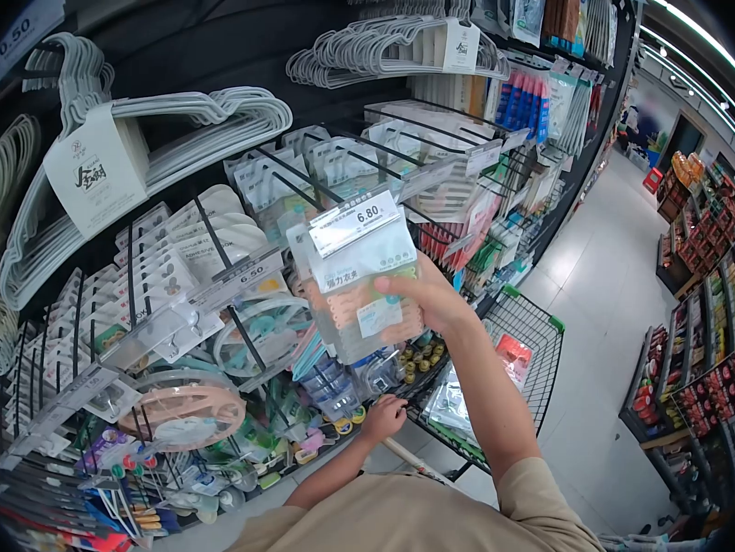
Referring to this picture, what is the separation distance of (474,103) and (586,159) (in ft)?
4.171

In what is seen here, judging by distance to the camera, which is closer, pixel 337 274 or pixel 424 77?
pixel 337 274

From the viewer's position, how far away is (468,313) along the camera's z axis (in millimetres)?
341

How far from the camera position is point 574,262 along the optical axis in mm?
2337

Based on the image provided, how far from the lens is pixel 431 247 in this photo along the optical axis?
0.947m

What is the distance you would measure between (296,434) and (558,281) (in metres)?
2.500

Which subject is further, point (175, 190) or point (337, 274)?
point (175, 190)

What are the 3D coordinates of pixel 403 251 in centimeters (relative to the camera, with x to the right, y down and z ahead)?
(4.0, -2.8, 31.2)

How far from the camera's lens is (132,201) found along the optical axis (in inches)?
8.12

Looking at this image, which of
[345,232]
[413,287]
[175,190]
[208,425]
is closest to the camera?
[345,232]

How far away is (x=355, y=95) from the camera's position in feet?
2.028

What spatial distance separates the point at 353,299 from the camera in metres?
0.318

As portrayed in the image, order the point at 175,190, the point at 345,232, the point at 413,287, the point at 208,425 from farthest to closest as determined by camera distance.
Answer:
the point at 208,425 > the point at 175,190 > the point at 413,287 > the point at 345,232

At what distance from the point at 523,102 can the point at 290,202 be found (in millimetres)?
635

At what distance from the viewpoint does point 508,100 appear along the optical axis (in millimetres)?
576

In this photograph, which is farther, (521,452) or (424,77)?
(424,77)

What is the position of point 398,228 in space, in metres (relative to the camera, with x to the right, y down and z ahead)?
(0.035, -0.053, 0.311)

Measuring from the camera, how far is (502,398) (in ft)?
1.068

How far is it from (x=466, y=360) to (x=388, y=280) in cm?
15.7

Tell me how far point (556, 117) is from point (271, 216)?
2.932ft

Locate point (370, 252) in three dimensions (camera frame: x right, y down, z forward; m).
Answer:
(0.003, -0.025, 0.303)

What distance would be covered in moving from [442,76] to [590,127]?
103.8 cm

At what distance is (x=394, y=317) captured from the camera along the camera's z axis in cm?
34.1
